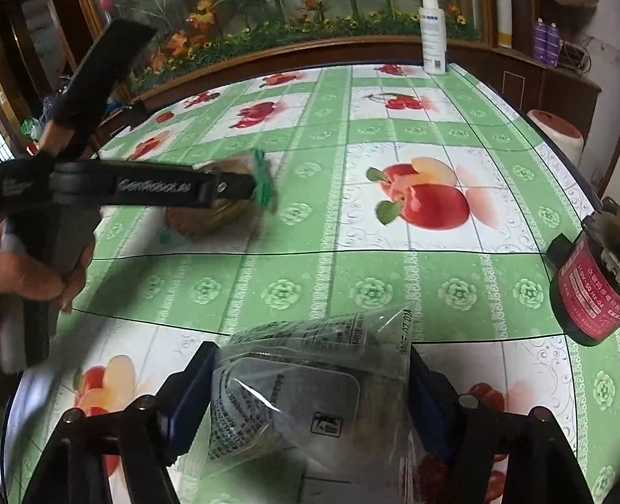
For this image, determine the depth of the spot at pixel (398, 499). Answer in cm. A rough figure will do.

8 cm.

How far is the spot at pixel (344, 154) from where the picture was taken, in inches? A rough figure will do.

10 in.

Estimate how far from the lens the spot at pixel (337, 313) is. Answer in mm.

146 mm.

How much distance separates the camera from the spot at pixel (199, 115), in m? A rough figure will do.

0.44 m.

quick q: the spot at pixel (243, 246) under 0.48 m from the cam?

Yes.

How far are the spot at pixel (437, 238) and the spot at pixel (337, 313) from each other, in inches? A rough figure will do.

3 in.

